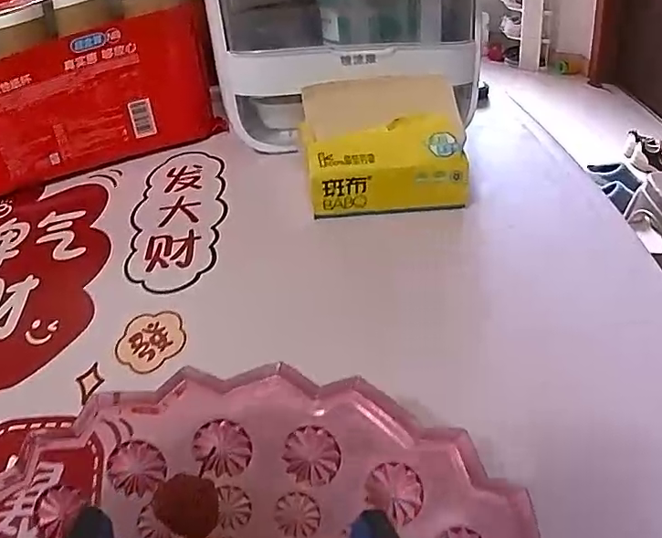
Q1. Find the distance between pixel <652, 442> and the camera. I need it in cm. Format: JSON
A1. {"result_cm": 29.6}

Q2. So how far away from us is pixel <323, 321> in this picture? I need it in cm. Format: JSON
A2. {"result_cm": 37.3}

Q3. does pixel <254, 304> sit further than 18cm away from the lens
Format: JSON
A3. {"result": true}

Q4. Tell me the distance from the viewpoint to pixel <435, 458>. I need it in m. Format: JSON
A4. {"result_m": 0.224}

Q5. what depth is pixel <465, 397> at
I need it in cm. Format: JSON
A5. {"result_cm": 32.4}

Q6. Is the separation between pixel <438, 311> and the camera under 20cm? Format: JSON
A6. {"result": false}

